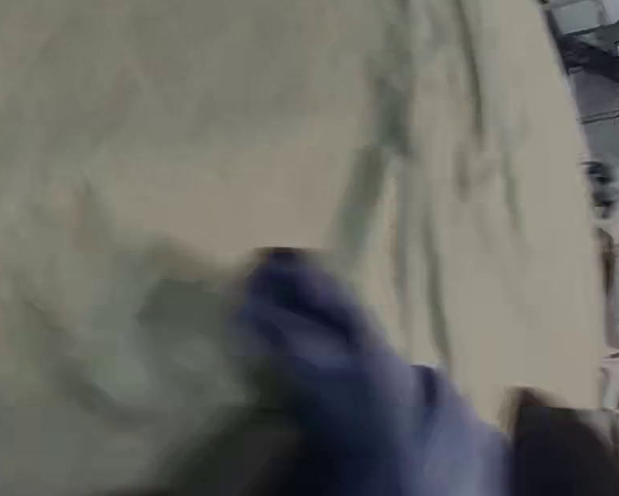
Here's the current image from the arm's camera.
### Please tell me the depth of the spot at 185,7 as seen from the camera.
From the viewpoint of this photo, the spot at 185,7 is 4.7 in away.

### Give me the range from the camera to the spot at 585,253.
The photo places the spot at 585,253 at a depth of 28.7 in.

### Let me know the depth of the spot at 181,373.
The camera's distance to the spot at 181,373 comes out to 4.3 in.

